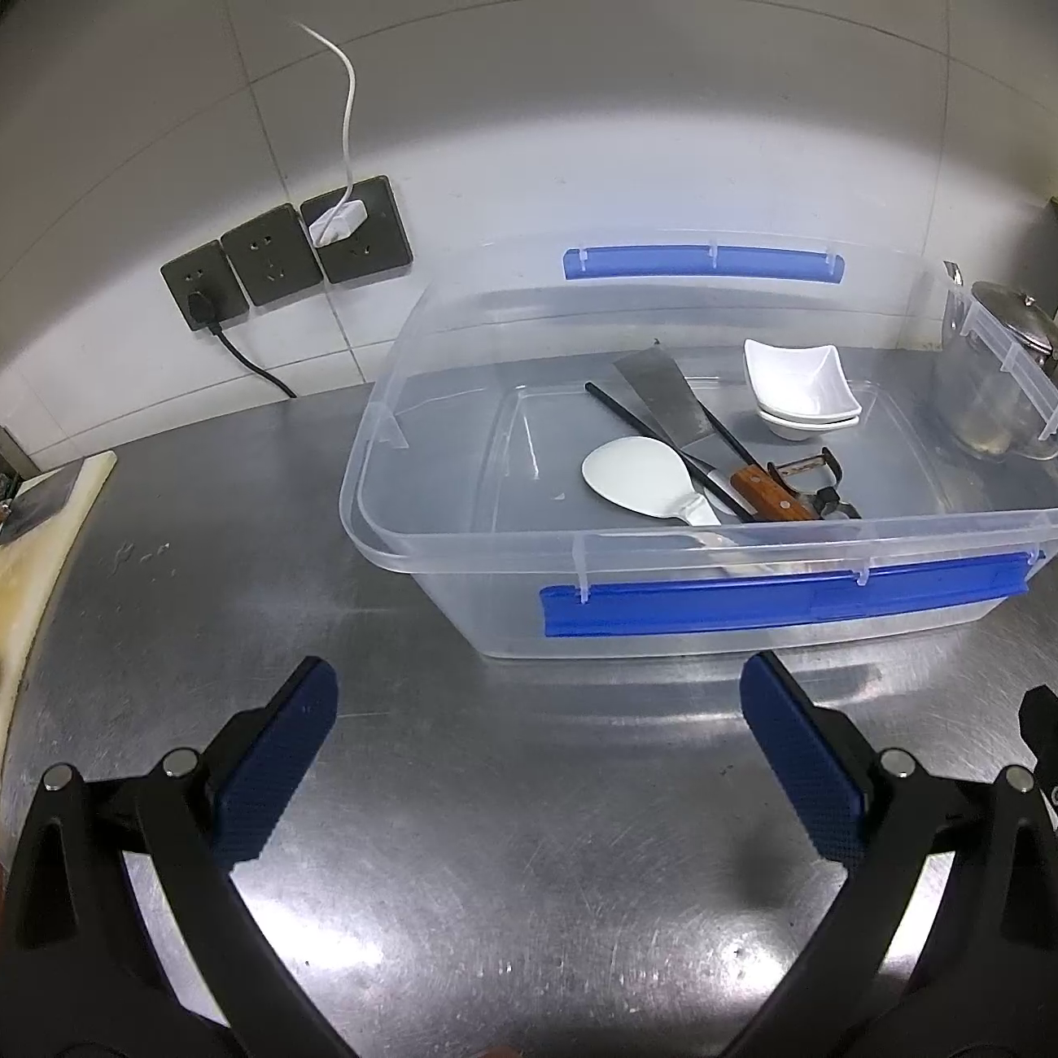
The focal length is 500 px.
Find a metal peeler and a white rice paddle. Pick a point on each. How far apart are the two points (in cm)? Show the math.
Metal peeler: pixel (812, 473), depth ≈ 33.9 cm
White rice paddle: pixel (641, 483), depth ≈ 34.9 cm
Gap across the image ≈ 13.5 cm
Depth gap = 34.9 - 33.9 = 1.0 cm
Straight-line distance = √(gap across the image² + depth gap²) = √(13.5² + 1.0²) = 13.5 cm
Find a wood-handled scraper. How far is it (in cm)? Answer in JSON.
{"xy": [662, 391], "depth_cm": 40.1}
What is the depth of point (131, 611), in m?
0.359
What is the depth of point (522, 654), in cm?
28.3
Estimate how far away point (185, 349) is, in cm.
46.5
